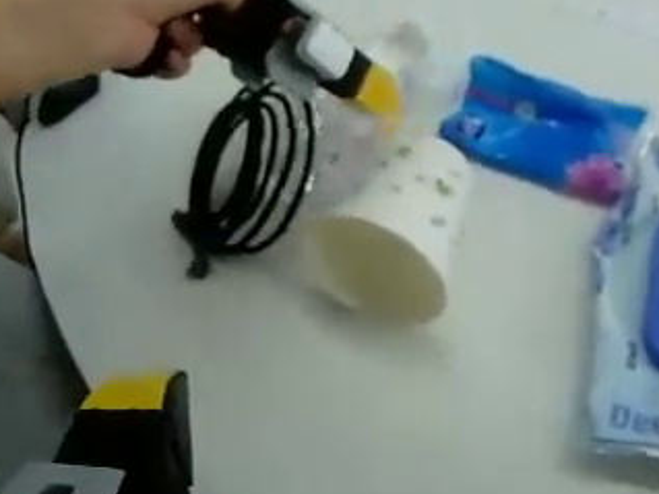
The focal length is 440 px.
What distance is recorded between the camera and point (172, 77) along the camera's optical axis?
22.1cm

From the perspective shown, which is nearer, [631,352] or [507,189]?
[631,352]

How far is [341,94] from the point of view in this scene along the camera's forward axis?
23.5 centimetres

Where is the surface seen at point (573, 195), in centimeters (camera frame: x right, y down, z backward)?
(14.9, -2.9, -23.8)

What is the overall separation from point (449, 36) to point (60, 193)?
1.346 feet

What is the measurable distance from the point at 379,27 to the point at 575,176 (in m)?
0.290

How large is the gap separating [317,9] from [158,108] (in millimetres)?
237

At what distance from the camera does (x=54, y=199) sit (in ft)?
1.159

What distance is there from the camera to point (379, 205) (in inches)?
7.03

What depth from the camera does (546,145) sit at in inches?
9.74

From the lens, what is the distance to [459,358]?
198 millimetres

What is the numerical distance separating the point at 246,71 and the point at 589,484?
0.274 metres

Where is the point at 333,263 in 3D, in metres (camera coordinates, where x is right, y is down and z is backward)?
(0.002, 0.008, -0.202)

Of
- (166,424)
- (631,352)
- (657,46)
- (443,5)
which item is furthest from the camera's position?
(443,5)

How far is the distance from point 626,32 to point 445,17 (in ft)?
0.677

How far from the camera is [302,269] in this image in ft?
0.825

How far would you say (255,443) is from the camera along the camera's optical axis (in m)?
0.194

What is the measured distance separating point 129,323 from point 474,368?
201 mm

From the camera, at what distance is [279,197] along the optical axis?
274 millimetres

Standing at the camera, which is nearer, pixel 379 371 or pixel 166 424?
pixel 166 424

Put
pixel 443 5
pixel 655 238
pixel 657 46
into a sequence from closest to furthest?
1. pixel 655 238
2. pixel 657 46
3. pixel 443 5

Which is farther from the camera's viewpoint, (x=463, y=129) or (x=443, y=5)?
(x=443, y=5)

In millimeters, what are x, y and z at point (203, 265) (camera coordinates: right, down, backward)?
(-77, 13, -261)
